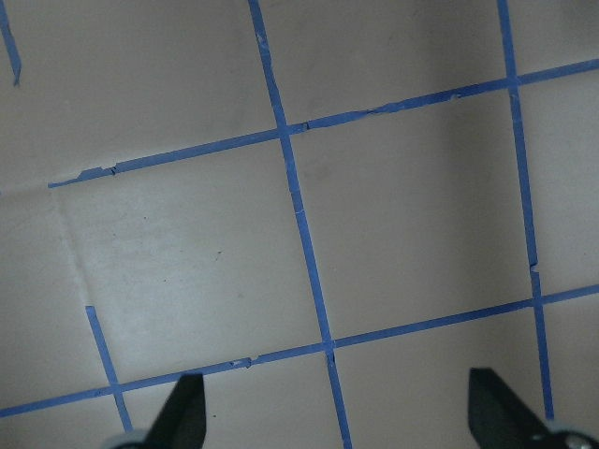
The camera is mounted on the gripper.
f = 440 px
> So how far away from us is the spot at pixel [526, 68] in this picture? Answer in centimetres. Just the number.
43.9
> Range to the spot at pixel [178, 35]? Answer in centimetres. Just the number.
42.8
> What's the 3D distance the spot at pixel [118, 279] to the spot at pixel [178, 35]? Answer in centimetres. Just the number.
26.2
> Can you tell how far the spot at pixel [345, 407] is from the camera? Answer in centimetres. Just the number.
50.5
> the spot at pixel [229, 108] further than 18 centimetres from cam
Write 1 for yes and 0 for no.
1
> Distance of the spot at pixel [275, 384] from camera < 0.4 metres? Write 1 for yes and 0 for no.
0
